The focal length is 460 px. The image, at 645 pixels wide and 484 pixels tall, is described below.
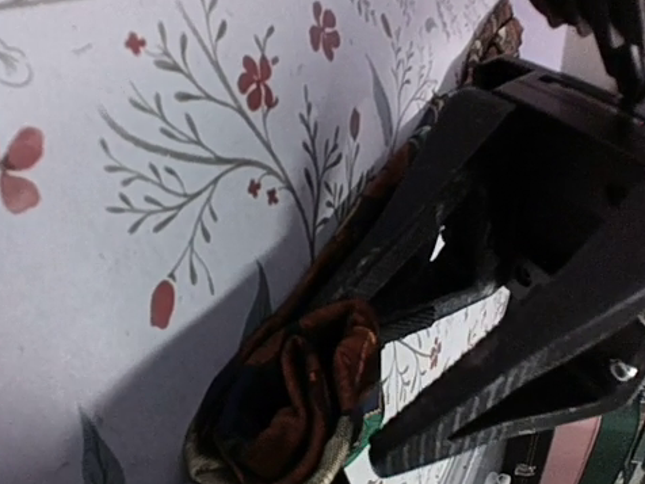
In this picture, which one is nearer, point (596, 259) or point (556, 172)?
point (596, 259)

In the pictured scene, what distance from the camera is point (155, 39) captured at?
69 millimetres

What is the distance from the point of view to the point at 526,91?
0.357ft

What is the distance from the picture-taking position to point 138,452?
0.231ft

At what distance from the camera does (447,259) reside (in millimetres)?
140

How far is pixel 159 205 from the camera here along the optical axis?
2.88 inches

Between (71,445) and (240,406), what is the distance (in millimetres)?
33

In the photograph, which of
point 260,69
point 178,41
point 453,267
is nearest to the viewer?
point 178,41

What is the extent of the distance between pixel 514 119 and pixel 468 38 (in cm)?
20.8

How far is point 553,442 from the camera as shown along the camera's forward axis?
0.738 metres

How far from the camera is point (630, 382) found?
94 millimetres

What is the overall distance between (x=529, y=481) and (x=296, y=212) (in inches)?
36.30

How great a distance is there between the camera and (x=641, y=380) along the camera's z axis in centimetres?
9.5

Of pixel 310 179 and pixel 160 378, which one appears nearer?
pixel 160 378

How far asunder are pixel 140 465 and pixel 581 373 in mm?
103

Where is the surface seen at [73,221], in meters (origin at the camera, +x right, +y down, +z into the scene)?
(-0.035, -0.003, 0.059)

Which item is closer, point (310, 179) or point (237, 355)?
point (237, 355)

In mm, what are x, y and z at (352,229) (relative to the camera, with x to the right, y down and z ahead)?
(9, -4, 135)

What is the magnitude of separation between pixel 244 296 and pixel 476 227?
0.067m

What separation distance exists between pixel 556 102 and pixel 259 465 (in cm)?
10.5

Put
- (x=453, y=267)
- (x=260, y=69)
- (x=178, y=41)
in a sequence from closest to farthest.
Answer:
(x=178, y=41) < (x=260, y=69) < (x=453, y=267)

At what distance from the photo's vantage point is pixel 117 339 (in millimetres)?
67

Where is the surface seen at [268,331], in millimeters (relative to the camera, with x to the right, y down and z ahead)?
(-12, 20, 101)
